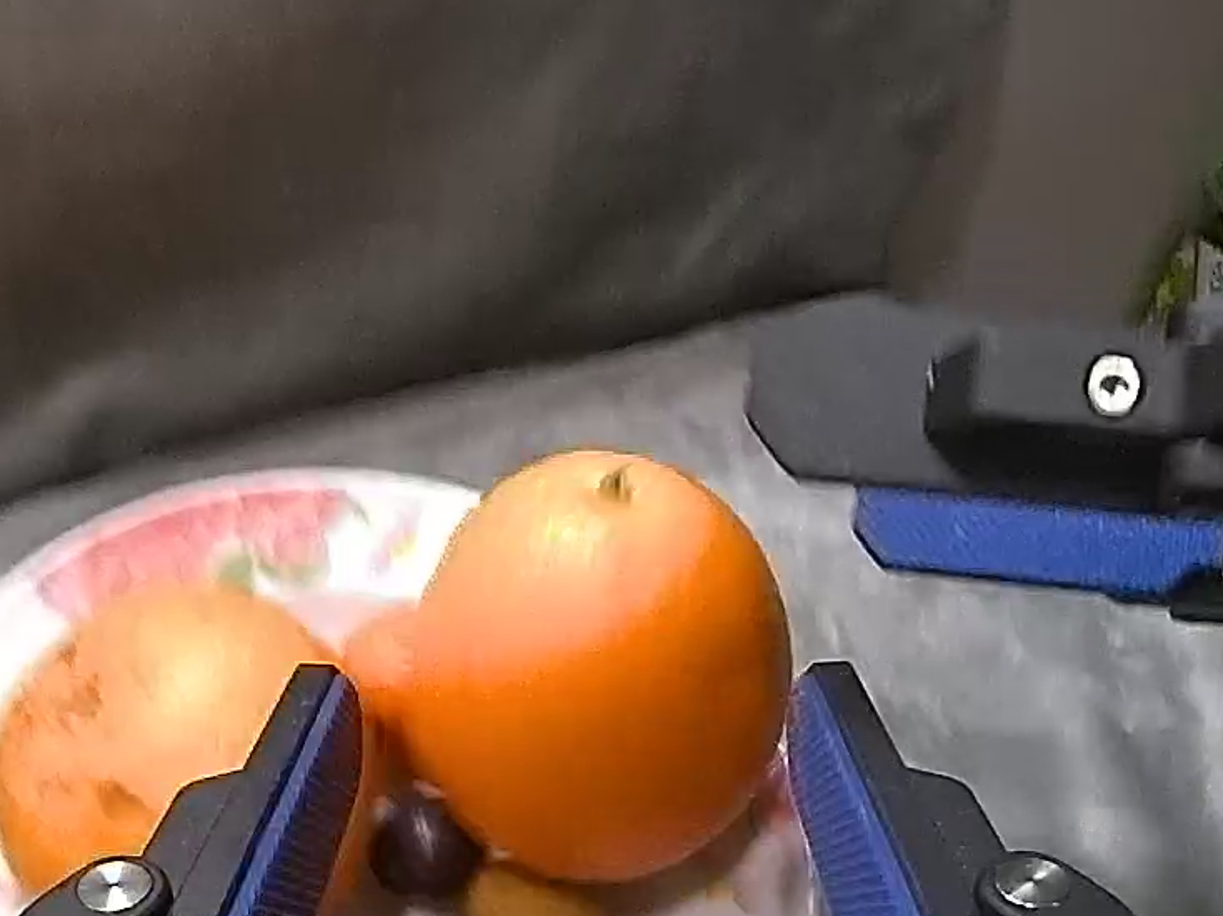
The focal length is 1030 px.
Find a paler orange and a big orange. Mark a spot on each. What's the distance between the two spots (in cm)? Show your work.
Paler orange: pixel (135, 733), depth ≈ 14.1 cm
Big orange: pixel (600, 665), depth ≈ 14.7 cm
Gap in the image plane ≈ 7.1 cm
Depth gap = 14.7 - 14.1 = 0.6 cm
Straight-line distance = √(gap in the image plane² + depth gap²) = √(7.1² + 0.6²) = 7.1 cm
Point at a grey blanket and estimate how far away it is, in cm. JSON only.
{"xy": [99, 64], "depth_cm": 20.8}
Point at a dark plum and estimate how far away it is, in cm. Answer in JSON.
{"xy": [420, 845], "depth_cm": 17.8}
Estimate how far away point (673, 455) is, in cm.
31.2
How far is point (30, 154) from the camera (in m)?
0.209
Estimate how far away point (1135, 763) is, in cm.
23.3
